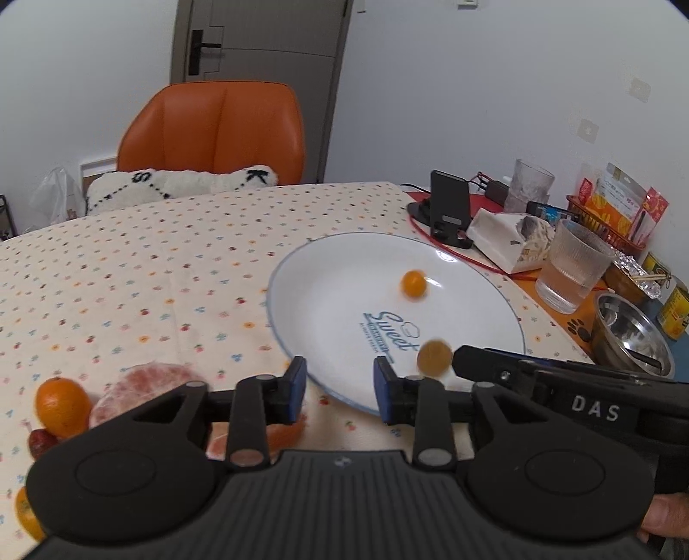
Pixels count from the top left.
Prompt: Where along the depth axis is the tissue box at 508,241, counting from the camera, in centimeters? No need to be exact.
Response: 36 centimeters

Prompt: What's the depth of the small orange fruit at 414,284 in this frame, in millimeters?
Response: 289 millimeters

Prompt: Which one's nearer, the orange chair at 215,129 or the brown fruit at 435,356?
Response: the brown fruit

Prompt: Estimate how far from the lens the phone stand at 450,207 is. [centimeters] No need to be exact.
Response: 42 centimeters

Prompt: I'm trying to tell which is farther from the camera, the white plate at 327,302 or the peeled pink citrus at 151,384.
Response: the white plate

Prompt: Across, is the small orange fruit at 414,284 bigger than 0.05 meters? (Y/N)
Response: N

